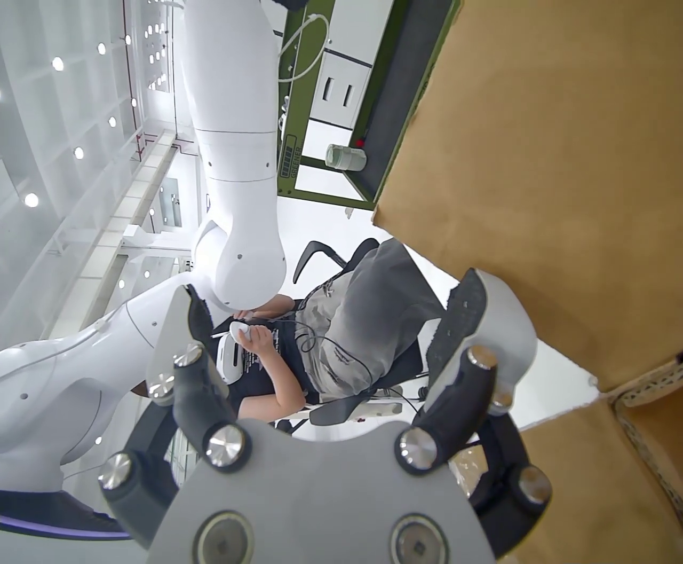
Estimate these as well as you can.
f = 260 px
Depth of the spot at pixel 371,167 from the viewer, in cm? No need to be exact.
89 centimeters, roughly.

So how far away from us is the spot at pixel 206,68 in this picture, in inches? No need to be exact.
Estimated at 7 inches.

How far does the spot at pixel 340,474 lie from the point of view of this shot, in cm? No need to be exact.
The spot at pixel 340,474 sits about 5 centimeters away.

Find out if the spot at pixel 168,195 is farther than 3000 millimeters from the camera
Yep

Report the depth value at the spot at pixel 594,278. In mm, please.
About 82 millimeters.

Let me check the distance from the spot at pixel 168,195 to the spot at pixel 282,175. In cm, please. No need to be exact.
They're about 616 centimeters apart.

